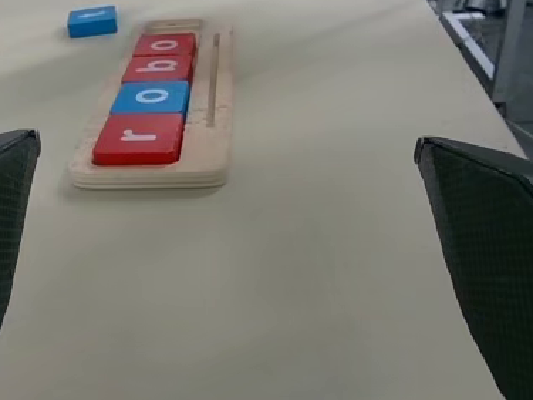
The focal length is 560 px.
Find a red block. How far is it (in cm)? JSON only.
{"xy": [134, 140], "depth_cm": 23.2}
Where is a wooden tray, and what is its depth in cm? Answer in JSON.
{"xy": [203, 165], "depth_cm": 22.4}
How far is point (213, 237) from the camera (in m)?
0.201
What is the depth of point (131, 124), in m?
0.243
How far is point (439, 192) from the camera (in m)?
0.095
